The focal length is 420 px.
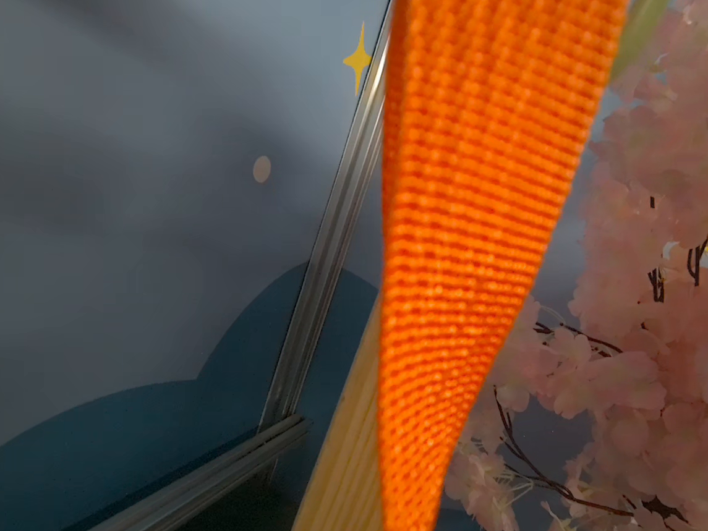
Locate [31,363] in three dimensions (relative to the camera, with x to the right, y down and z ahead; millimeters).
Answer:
(-213, 63, 294)

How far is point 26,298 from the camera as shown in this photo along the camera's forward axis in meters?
0.277

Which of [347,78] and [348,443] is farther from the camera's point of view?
[347,78]

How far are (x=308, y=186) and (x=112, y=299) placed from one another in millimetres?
243

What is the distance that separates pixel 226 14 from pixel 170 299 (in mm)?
217

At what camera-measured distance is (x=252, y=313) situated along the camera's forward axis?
503 millimetres

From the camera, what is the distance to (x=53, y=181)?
0.270m

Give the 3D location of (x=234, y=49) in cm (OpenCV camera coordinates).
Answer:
(-9.0, -15.4, 35.1)

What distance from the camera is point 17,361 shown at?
0.284 m

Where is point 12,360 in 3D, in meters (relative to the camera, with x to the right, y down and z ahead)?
(-0.215, 0.058, 0.281)

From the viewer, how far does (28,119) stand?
0.249m

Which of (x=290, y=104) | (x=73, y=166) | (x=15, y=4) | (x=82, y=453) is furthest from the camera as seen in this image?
(x=290, y=104)

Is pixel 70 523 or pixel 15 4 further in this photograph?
pixel 70 523

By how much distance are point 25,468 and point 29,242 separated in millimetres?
162

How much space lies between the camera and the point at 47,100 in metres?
0.255

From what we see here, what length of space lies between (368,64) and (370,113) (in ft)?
0.168

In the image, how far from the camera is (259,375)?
56.9 centimetres

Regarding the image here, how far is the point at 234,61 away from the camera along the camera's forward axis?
35.7cm

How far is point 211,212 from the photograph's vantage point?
39.2 cm

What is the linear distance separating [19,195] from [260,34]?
21.0cm

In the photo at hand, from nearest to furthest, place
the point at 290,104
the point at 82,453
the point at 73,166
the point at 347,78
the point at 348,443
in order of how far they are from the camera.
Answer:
the point at 348,443 → the point at 73,166 → the point at 82,453 → the point at 290,104 → the point at 347,78

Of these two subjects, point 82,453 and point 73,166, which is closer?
point 73,166

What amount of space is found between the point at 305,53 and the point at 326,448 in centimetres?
35.6
